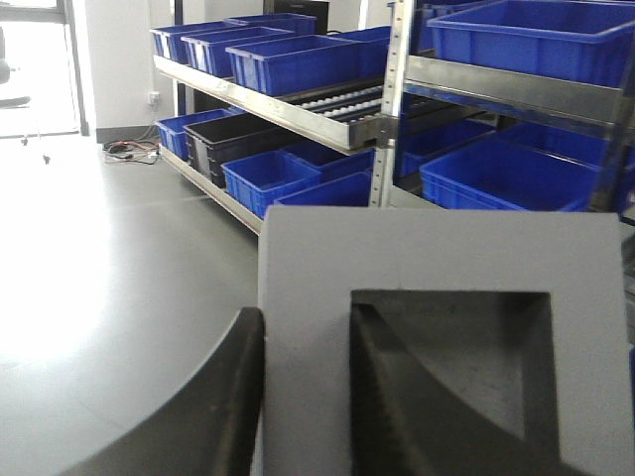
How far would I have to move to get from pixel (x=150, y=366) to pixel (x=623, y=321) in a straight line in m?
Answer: Approximately 1.67 m.
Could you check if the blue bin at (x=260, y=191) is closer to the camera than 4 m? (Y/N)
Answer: Y
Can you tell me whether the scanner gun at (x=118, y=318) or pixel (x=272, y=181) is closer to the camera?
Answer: I don't see any scanner gun in this image.
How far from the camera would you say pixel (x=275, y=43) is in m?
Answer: Approximately 2.13 m.
